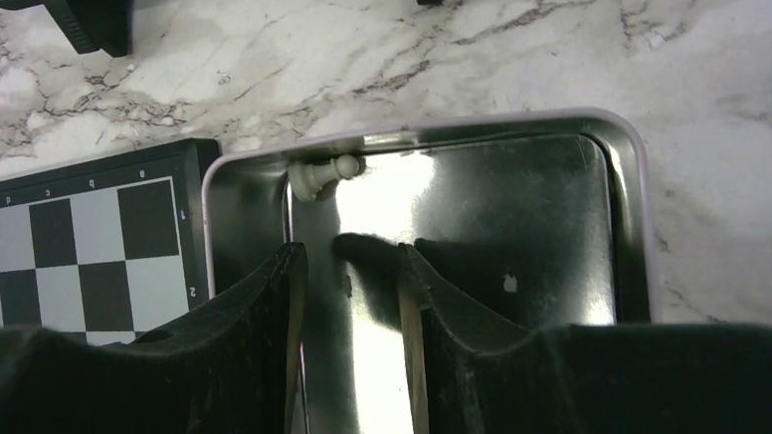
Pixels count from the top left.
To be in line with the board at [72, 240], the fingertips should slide 13.3 cm to the left.
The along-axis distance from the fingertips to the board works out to 3.3 cm.
